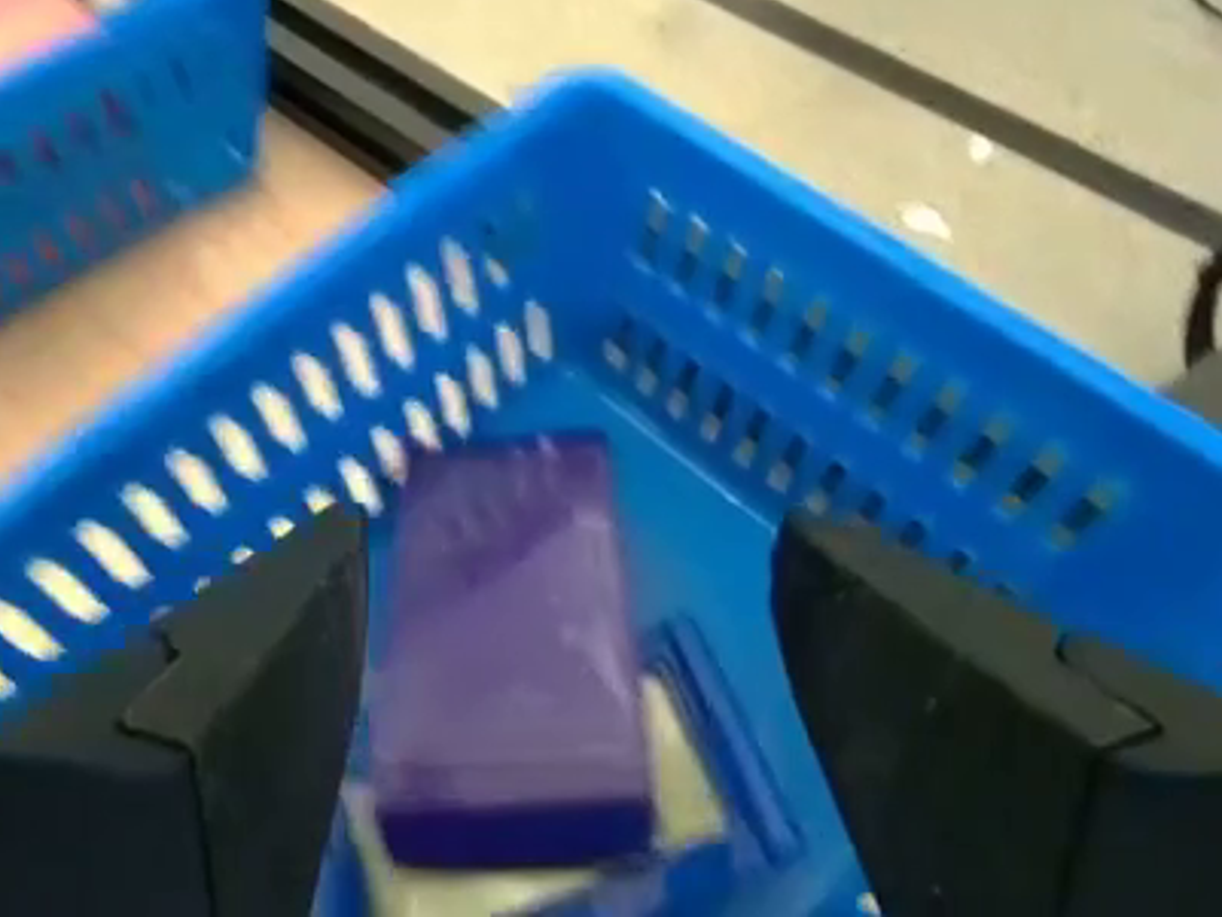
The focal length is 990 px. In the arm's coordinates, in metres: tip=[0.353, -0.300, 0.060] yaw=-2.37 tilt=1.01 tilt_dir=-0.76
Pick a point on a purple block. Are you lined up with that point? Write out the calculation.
Purple block: pixel (507, 644)
Going straight down, the gripper lands at: (562, 626)
Offset right in the image: about -0.008 m
Offset up in the image: about -0.002 m
Image right, in the arm's axes = (cos(yaw), sin(yaw)) = (cos(-2.37), sin(-2.37)) = (-0.717, -0.697)
Image up, in the arm's axes = (-sin(yaw), cos(yaw)) = (0.697, -0.717)
Move = offset right * image right + offset up * image up = -0.008 * (-0.717, -0.697) + (-0.002) * (0.697, -0.717) = (0.004, 0.007) m
Goal = tip + move = (0.353, -0.300) + (0.004, 0.007) = (0.357, -0.293) m
Distance to move = sqrt(0.004^2 + 0.007^2) = 0.008 m
Lined up (within 0.02 m)? 0.008 < 0.02, so yes
